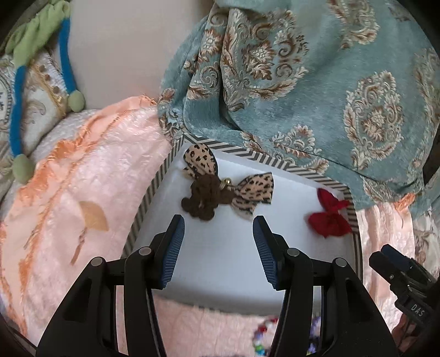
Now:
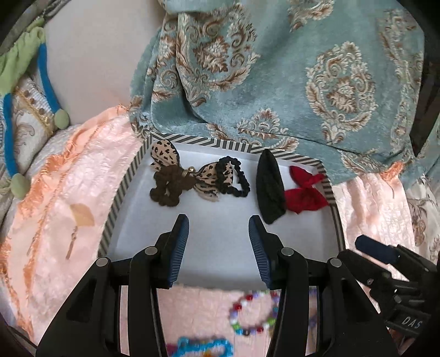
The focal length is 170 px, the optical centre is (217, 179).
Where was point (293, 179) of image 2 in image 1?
[320, 202]
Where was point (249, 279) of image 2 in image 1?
[275, 302]
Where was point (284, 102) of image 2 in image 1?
[321, 122]
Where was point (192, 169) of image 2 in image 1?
[229, 181]
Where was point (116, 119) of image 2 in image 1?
[141, 111]
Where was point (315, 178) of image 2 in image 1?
[341, 204]
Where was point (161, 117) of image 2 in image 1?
[193, 117]
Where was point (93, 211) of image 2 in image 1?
[106, 213]
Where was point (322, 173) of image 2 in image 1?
[347, 200]
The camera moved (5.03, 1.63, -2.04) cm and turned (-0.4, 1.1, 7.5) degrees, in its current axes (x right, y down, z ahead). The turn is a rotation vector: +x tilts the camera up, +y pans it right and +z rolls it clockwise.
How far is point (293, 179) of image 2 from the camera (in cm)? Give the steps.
Same point in image 1: (320, 202)
Lens distortion: too large to triangulate
Estimated depth ≈ 29.4 cm
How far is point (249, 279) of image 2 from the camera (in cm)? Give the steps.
Same point in image 1: (275, 302)
Lens distortion: too large to triangulate
Estimated depth ≈ 18.6 cm
